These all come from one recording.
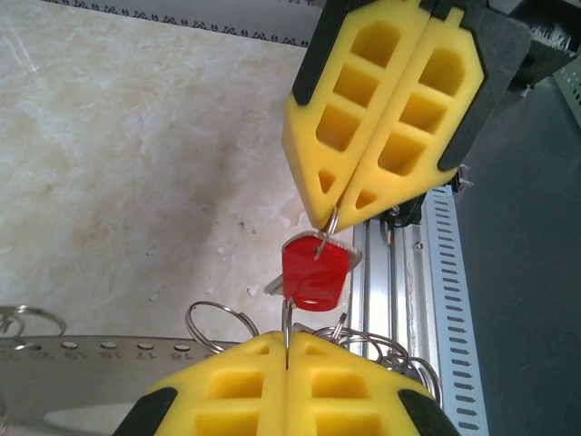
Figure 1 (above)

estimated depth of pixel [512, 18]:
9 centimeters
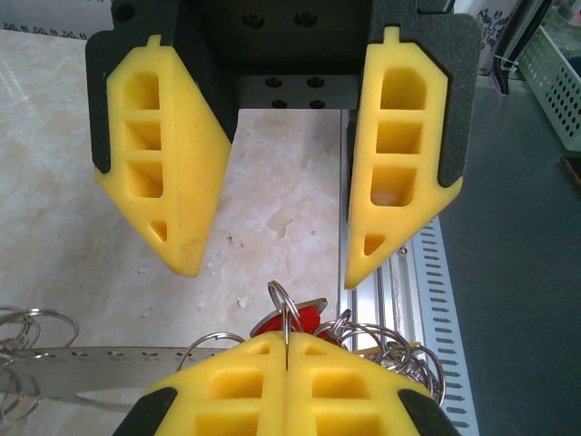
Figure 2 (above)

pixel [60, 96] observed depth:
55 centimeters
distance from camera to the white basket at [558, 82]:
57 centimeters
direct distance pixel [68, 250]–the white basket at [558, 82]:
75 centimeters
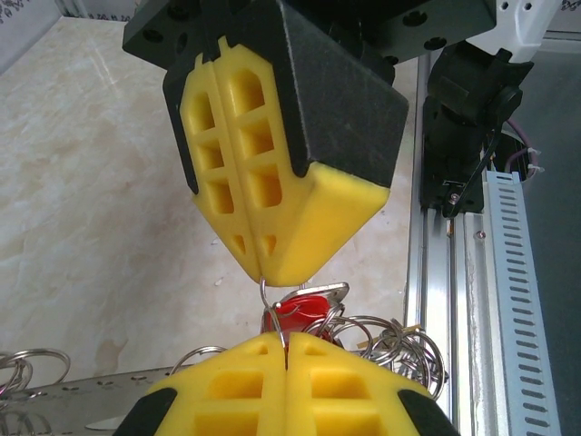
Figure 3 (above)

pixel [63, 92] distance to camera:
58 centimeters
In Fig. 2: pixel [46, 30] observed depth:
72 centimeters
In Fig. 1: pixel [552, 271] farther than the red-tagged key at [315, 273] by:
31 centimeters
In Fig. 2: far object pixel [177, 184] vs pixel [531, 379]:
Pixel [531, 379]
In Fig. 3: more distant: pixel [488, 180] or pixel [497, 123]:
Pixel [488, 180]
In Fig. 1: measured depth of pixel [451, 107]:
9 centimeters
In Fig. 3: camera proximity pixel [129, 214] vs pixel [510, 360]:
Pixel [510, 360]
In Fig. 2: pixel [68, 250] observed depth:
40 centimeters
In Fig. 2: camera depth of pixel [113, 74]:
10 centimeters
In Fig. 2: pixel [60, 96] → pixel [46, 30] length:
29 centimeters
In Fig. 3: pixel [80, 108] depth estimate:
56 centimeters
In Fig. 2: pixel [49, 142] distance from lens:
49 centimeters
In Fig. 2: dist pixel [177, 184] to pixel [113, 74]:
3 centimeters
